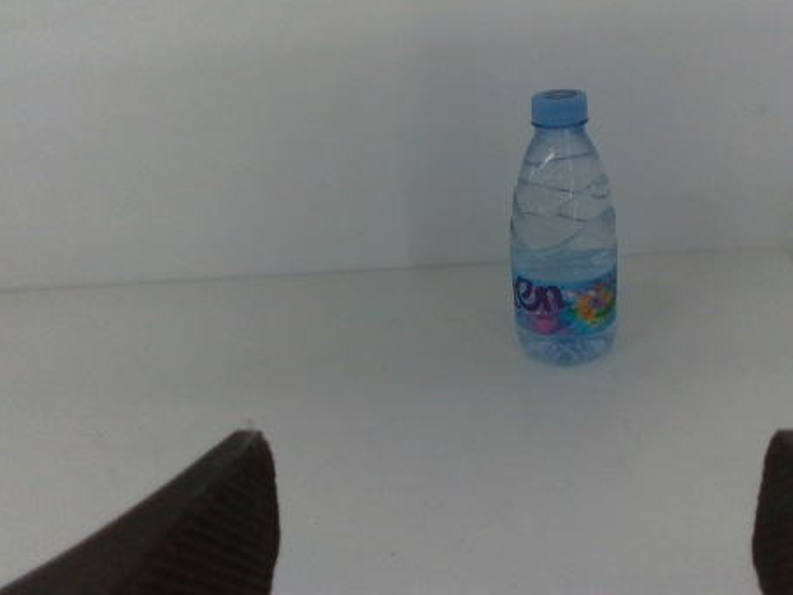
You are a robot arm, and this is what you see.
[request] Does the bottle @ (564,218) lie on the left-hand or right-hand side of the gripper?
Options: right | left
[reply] right
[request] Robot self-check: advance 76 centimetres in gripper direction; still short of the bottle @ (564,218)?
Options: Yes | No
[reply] No
